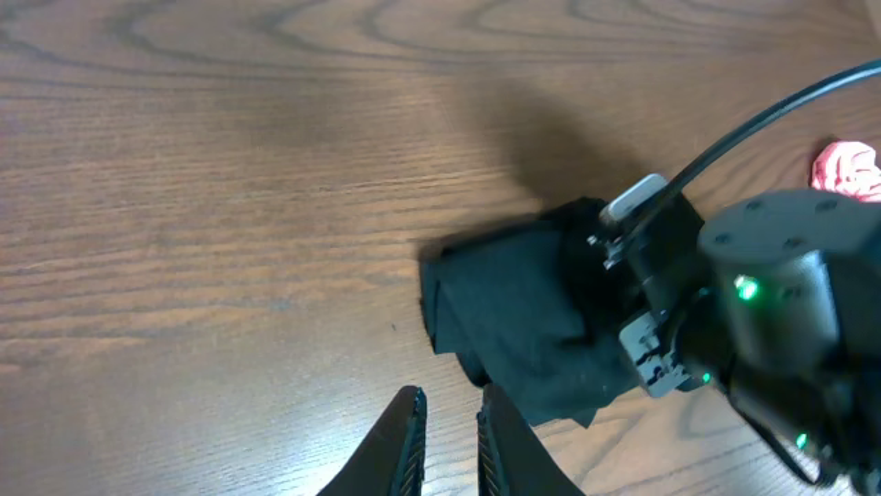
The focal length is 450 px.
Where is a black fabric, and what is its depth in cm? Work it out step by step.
Pixel: (525, 310)
Opposite edges: (507, 229), (549, 419)
Apparent span = sqrt((549 - 507)^2 + (419 - 229)^2) = 195 px
True span: about 17.5 cm
Distance from the camera = focal length * true span / apparent span = 450 * 17.5 / 195 = 40.4 cm
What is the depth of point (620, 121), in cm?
49.7
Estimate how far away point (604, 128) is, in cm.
48.9
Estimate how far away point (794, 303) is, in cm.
17.1
